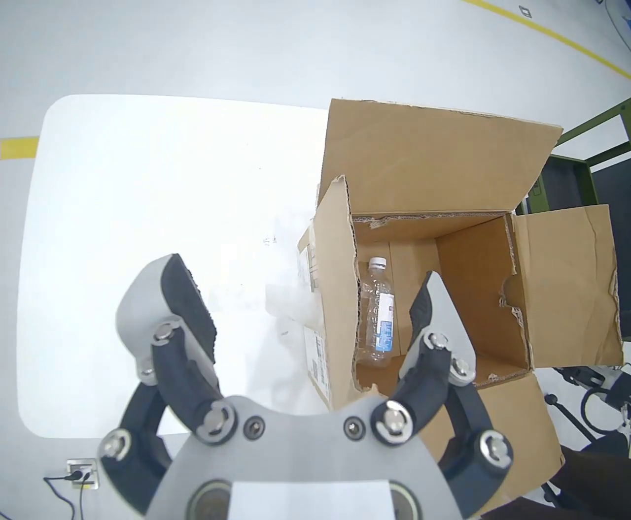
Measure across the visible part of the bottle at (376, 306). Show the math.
Physical span ≈ 18.3 cm
Edges: (373, 365), (379, 257)
Span in pixels = √((379 - 373)² + (365 - 257)²) = 108 px
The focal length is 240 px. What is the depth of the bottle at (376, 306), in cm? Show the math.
Distance = focal length × physical span / span in pixels = 240 × 18.3 / 108 = 40.7 cm
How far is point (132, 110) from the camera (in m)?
0.41
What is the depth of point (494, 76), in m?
1.49
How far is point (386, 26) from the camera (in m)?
1.33
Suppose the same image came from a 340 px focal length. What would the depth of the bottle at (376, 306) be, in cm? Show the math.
Distance = focal length × physical span / span in pixels = 340 × 18.3 / 108 = 57.6 cm
